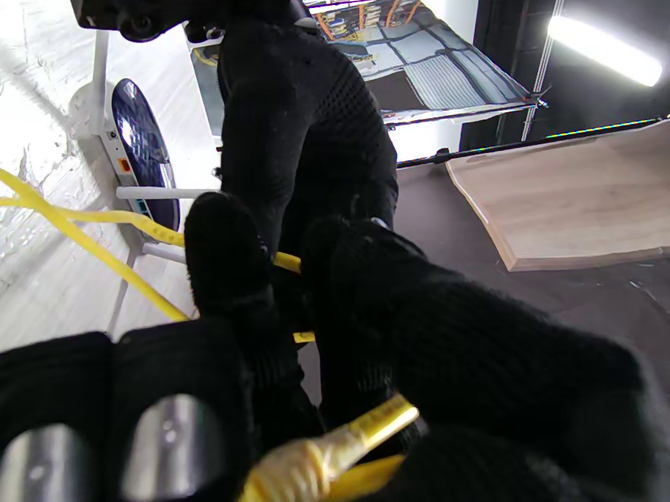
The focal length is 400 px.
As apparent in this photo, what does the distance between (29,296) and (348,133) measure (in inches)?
10.97

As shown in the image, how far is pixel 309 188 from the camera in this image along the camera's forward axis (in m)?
0.17

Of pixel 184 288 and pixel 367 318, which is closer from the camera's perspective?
pixel 367 318

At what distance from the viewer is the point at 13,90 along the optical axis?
28.5 centimetres

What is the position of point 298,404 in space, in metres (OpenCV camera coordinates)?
(-0.010, 0.039, 0.102)

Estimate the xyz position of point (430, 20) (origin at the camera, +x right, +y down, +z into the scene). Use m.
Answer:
(0.589, -1.447, 2.541)

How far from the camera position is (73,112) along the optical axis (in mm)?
362

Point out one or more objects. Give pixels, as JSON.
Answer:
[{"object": "translucent plug boot", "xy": [310, 458]}]

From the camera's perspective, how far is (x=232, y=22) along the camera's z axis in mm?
177

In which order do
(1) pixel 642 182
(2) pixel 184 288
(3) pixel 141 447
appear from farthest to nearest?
(1) pixel 642 182
(2) pixel 184 288
(3) pixel 141 447

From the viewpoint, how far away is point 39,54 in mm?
320

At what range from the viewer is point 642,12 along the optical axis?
10.405ft

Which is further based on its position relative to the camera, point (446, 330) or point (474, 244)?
point (474, 244)

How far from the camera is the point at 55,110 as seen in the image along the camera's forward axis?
33.3 cm

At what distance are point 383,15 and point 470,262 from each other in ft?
8.61

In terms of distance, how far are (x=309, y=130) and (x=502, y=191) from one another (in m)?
0.90

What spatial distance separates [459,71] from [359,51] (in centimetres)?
68.3

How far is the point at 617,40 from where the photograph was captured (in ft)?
9.11
